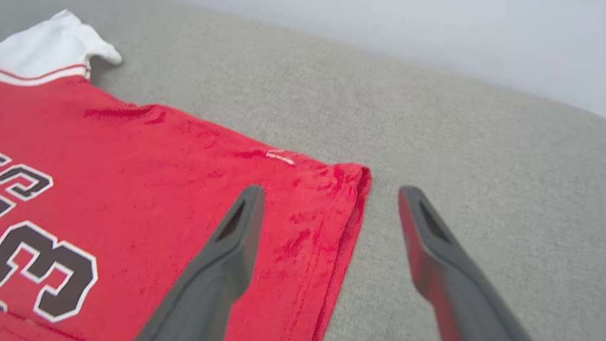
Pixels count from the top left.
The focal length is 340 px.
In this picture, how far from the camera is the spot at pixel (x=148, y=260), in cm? ~23.9 cm
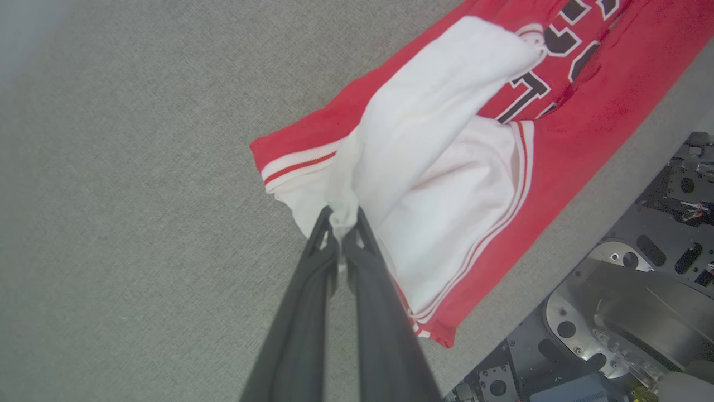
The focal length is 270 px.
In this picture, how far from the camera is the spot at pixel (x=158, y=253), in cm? ~21.8 cm
